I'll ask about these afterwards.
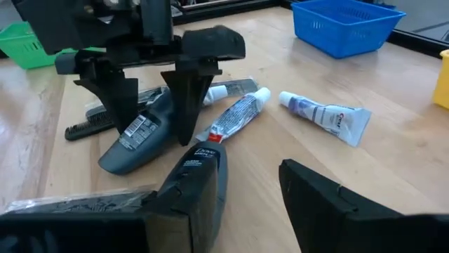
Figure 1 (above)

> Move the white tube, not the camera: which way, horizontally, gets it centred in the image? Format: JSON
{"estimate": "left"}
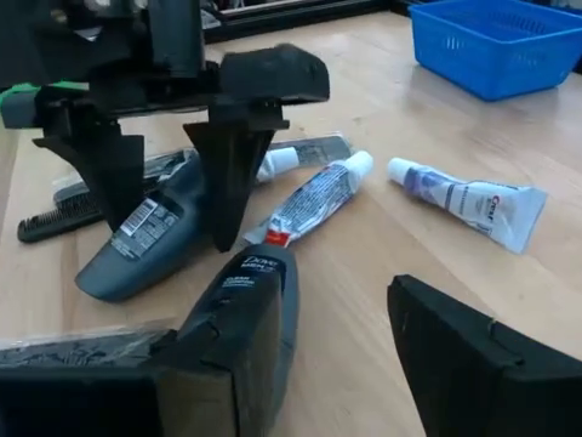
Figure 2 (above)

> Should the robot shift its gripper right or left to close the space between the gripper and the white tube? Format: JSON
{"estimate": "right"}
